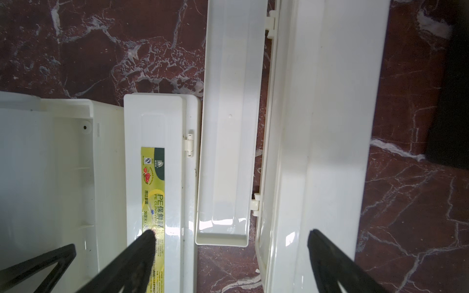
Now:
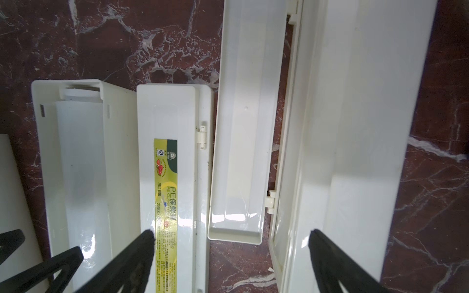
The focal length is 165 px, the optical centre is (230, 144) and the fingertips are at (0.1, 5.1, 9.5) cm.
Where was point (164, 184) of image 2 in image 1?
[151, 192]
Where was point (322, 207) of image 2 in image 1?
[299, 205]
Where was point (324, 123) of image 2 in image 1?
[297, 130]
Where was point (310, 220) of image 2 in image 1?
[287, 219]
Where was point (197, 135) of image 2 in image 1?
[185, 143]
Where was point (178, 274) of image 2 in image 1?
[166, 282]
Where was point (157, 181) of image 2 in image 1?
[144, 189]
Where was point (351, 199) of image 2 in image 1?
[323, 199]
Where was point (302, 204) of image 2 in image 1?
[281, 205]
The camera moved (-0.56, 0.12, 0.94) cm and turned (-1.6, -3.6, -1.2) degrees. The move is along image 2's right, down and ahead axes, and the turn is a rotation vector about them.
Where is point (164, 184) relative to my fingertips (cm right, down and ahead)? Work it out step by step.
Same point in image 1: (151, 192)
Lens distortion: small
With the camera's turn undone = (151, 192) rotated by (1.6, 3.6, 1.2) degrees = (163, 184)
Shift in x = 163 − 164 = -1 px, too small to triangulate
Depth by eye ≈ 21.1 cm
Right of the camera ≈ -8.4 cm
Down from the camera ≈ 4.8 cm
From the fingertips = (right, down, depth) − fingertips = (-8.4, 4.8, 21.1) − (0.1, 5.1, 9.5) = (-8.5, -0.3, 11.6) cm
If I closed now, would that point be between the fingertips? no
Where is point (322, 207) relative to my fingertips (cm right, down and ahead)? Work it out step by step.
Same point in image 1: (299, 205)
Lens distortion: small
With the camera's turn undone = (299, 205) rotated by (1.6, 3.6, 1.2) degrees = (309, 203)
Shift in x = 309 − 322 = -13 px
Pixels from centre = 309 − 230 = 79 px
Depth = (focal length × move right − pixels from centre × move ahead) / shift = (165 × (-0.56) − 79 × 0.94) / (-13) = (-92.4 − 74.26) / (-13) = -166.66 / (-13) = 12.8 cm
Right of the camera ≈ 7.2 cm
Down from the camera ≈ 4.6 cm
From the fingertips = (right, down, depth) − fingertips = (7.2, 4.6, 12.8) − (0.1, 5.1, 9.5) = (7.1, -0.5, 3.3) cm
If I closed now, would that point be between the fingertips? no
